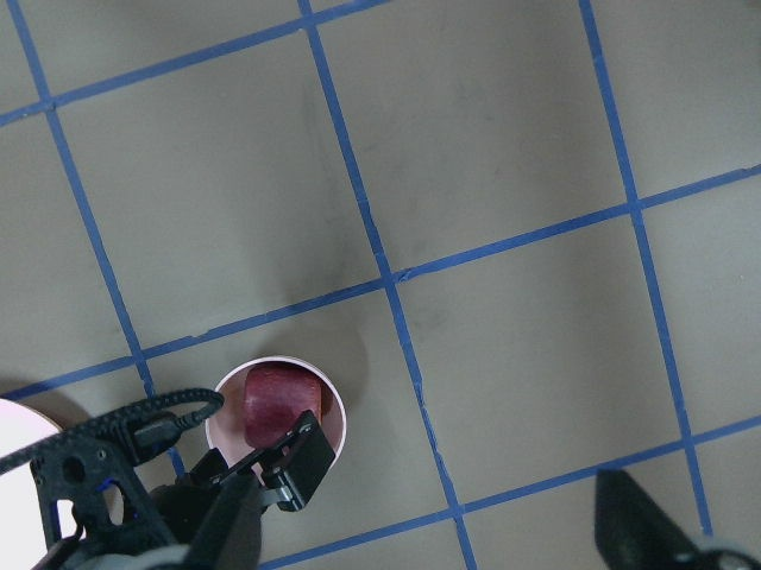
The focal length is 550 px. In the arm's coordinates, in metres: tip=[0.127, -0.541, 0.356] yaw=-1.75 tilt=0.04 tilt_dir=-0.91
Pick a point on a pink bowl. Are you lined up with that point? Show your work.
Pink bowl: pixel (226, 426)
Spot straight below the gripper: (390, 319)
Gap right in the picture ≈ -0.148 m
Gap up in the picture ≈ -0.090 m
Picture right, in the arm's axes = (cos(yaw), sin(yaw)) = (cos(-1.75), sin(-1.75)) = (-0.178, -0.984)
Picture up, in the arm's axes = (-sin(yaw), cos(yaw)) = (0.984, -0.178)
Move = gap right × picture right + gap up × picture up = -0.148 × (-0.178, -0.984) + (-0.090) × (0.984, -0.178) = (-0.062, 0.162) m
New position = tip + move = (0.127, -0.541) + (-0.062, 0.162) = (0.065, -0.379) m
Distance to move = √((-0.062)² + 0.162²) = 0.173 m
Lined up (within 0.02 m)? 0.173 ≥ 0.02, so no
